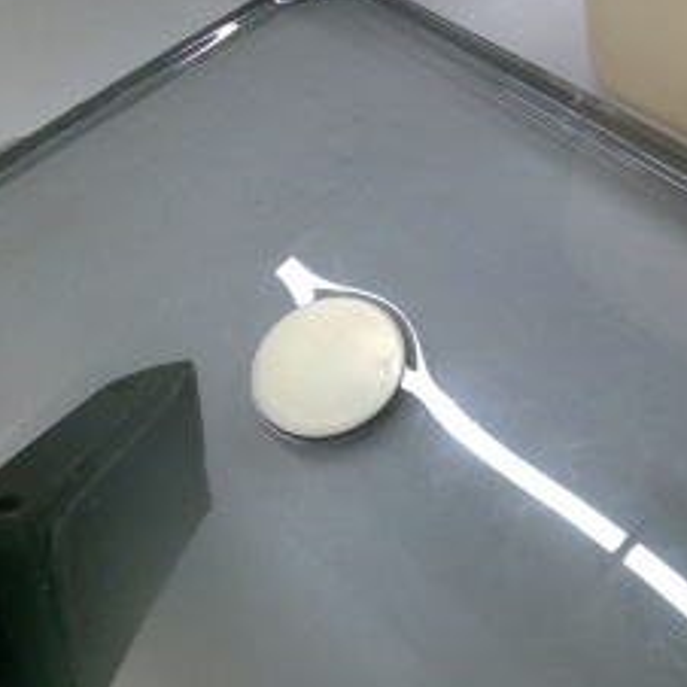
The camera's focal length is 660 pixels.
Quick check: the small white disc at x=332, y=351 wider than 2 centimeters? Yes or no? yes
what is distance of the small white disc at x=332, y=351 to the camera It's roughly 5.9 inches from the lens.
